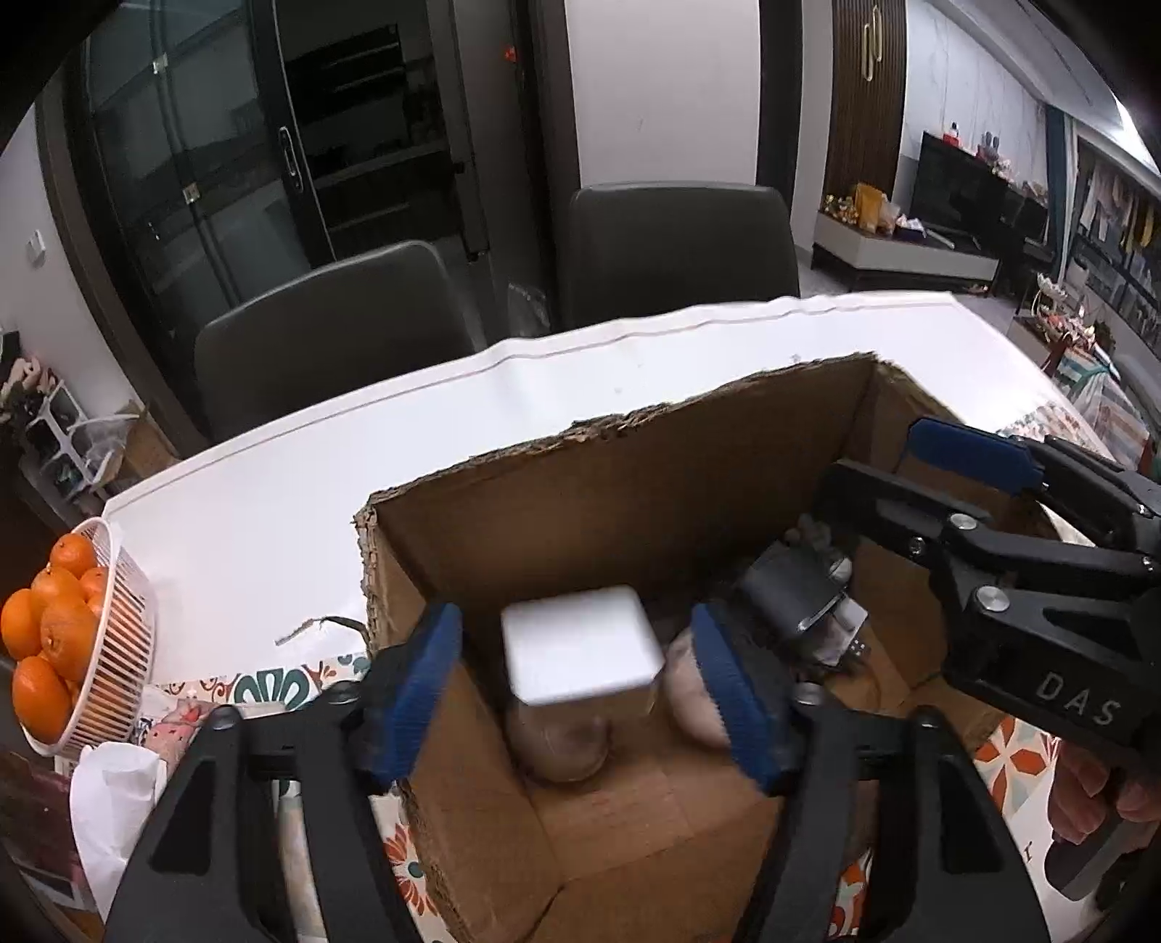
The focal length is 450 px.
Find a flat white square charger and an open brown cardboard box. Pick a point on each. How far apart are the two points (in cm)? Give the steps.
Flat white square charger: pixel (581, 657), depth: about 16.4 cm
Open brown cardboard box: pixel (640, 463), depth: about 16.5 cm
Offset in the image plane: about 7.8 cm
Depth offset = 16.5 - 16.4 = 0.1 cm
Distance = sqrt(offset in the image plane^2 + depth offset^2) = sqrt(7.8^2 + 0.1^2) = 7.8 cm
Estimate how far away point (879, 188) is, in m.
1.808
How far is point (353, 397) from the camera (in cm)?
42.3
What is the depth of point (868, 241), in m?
1.697
